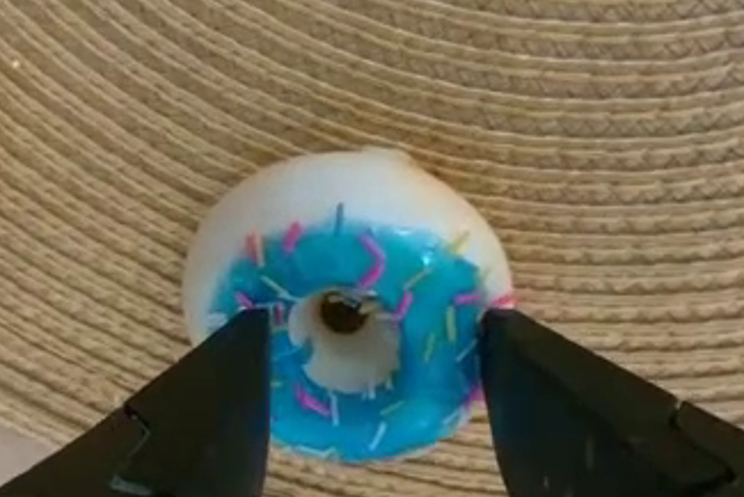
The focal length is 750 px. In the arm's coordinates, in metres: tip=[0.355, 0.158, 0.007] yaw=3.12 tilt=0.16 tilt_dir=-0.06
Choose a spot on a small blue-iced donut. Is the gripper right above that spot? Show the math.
Small blue-iced donut: at (342, 241)
Spot straight below the gripper: (394, 351)
Offset right in the picture ≈ -0.006 m
Offset up in the picture ≈ 0.019 m
Picture right, in the arm's axes = (cos(yaw), sin(yaw)) = (cos(3.12), sin(3.12)) = (-1.000, 0.022)
Picture up, in the arm's axes = (-sin(yaw), cos(yaw)) = (-0.022, -1.000)
Move = offset right · picture right + offset up · picture up = -0.006 · (-1.000, 0.022) + 0.019 · (-0.022, -1.000) = (0.006, -0.019) m
Goal = tip + move = (0.355, 0.158) + (0.006, -0.019) = (0.361, 0.139) m
Distance to move = √(0.006² + (-0.019)²) = 0.01992 m
Lined up (within 0.02 m)? 0.01992 < 0.02, so yes
